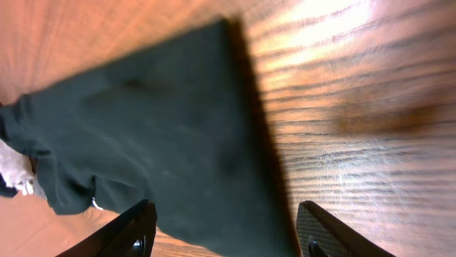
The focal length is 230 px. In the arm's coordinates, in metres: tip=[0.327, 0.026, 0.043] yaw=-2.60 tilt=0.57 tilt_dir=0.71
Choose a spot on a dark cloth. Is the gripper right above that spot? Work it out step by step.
Dark cloth: at (135, 133)
Spot straight below the gripper: (276, 148)
Error right in the picture ≈ -0.114 m
Error up in the picture ≈ -0.020 m (measured in the arm's xy plane; from this camera angle, the point appears above the landing spot)
Picture right, in the arm's axes = (cos(yaw), sin(yaw)) = (cos(-2.60), sin(-2.60)) = (-0.857, -0.516)
Picture up, in the arm's axes = (-sin(yaw), cos(yaw)) = (0.516, -0.857)
Move = error right × picture right + error up × picture up = -0.114 × (-0.857, -0.516) + (-0.020) × (0.516, -0.857) = (0.087, 0.076) m
New position = tip + move = (0.327, 0.026) + (0.087, 0.076) = (0.414, 0.102) m
Distance to move = √(0.087² + 0.076²) = 0.116 m
Lined up (within 0.02 m)? 0.116 ≥ 0.02, so no
